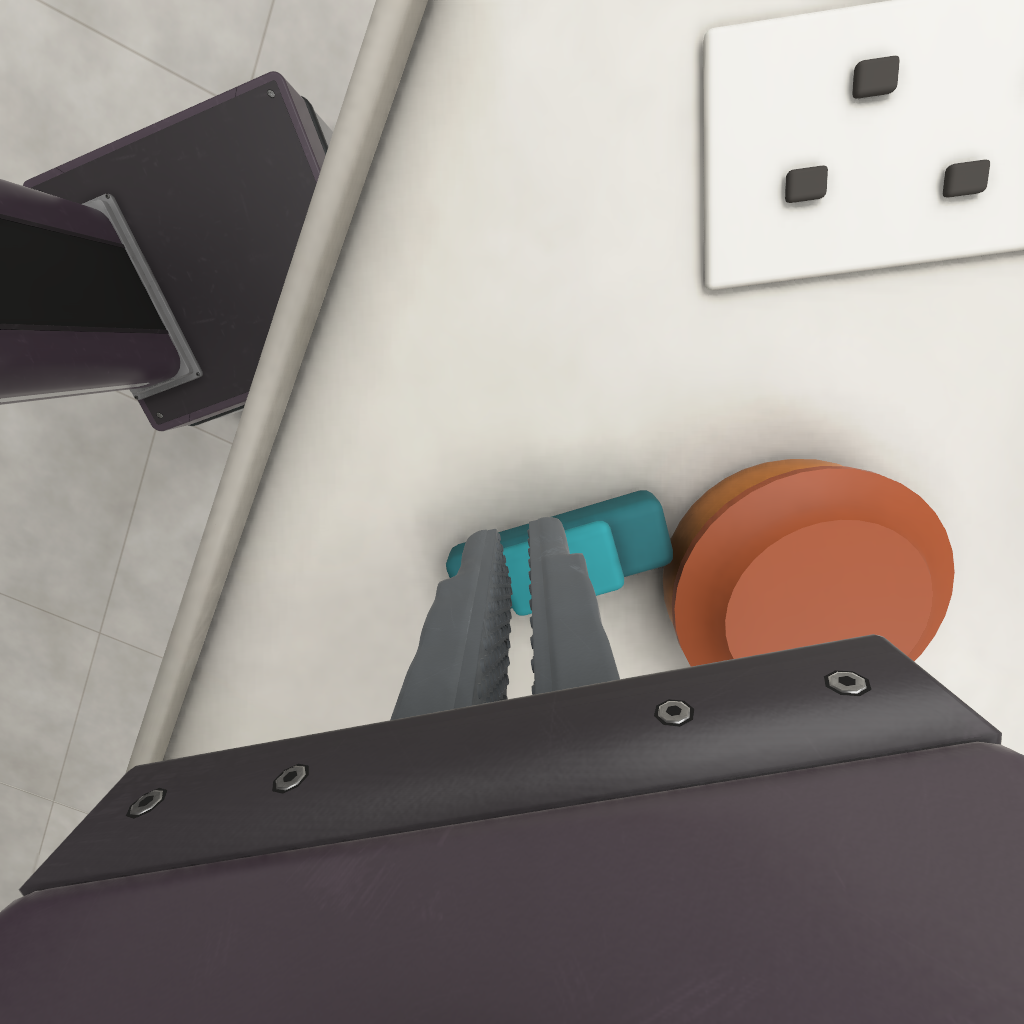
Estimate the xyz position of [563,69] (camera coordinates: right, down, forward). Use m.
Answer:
(0.021, -0.181, 0.213)

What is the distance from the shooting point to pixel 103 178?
76.2 cm

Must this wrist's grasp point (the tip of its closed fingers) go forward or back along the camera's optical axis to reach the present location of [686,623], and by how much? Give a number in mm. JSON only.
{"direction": "forward", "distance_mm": 62}

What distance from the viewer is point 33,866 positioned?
5.015 ft

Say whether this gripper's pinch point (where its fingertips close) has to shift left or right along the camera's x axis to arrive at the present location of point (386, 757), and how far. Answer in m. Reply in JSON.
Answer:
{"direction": "left", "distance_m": 0.019}

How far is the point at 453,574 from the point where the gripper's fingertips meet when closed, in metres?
0.079

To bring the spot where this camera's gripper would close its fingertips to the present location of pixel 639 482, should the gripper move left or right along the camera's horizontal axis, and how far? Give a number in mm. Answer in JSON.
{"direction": "right", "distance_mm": 62}

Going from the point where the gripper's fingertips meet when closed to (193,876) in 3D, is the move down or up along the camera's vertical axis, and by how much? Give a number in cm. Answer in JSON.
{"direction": "down", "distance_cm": 2.4}

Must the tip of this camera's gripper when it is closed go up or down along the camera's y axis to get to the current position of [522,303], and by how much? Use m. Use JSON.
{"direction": "up", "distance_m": 0.112}

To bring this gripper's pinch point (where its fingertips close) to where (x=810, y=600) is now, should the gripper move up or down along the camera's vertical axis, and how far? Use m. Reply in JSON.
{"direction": "down", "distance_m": 0.024}

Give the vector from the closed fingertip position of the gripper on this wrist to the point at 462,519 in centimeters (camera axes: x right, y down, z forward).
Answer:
(-2.9, -1.1, 8.9)

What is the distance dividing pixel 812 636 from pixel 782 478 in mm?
74

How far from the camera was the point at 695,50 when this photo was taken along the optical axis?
0.690 ft

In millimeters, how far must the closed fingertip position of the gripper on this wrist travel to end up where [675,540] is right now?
113

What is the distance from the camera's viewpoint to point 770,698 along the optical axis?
0.206 feet

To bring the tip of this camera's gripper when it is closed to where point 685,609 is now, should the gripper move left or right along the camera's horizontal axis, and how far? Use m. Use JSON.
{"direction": "right", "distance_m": 0.079}

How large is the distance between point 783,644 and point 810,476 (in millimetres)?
77

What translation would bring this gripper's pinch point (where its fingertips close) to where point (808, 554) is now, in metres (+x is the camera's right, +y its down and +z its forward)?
(0.124, 0.003, 0.038)

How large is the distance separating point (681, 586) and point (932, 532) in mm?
111

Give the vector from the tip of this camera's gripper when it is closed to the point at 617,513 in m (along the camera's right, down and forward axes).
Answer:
(0.047, -0.015, 0.061)
